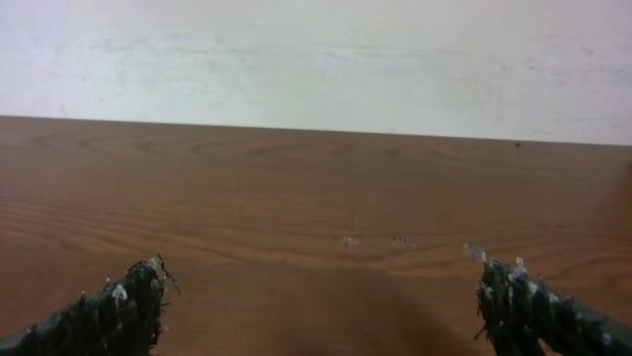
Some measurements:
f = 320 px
Compared with the fingertips, the small pale scuff at <351, 240> sits off to the side by 4.1 centimeters to the right.
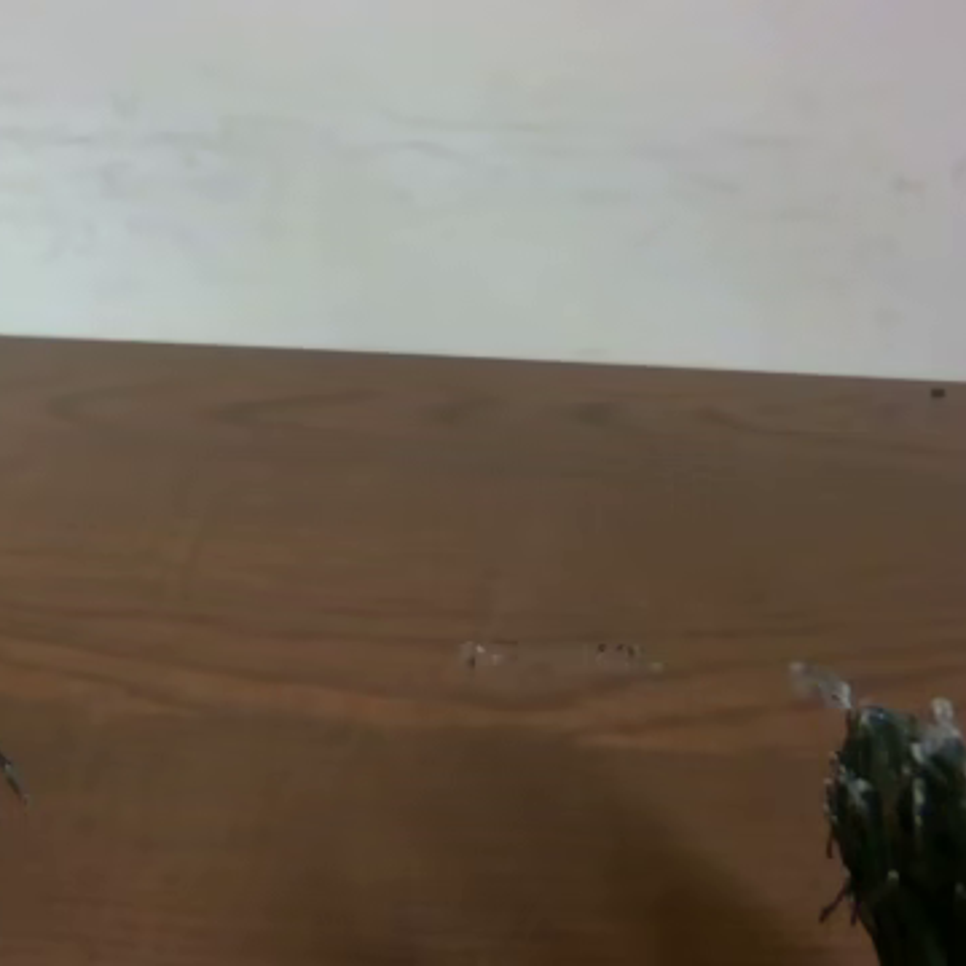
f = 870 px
Compared with the fingertips, the pale scuff at <551, 658> sits off to the side by 6.8 centimeters to the right.
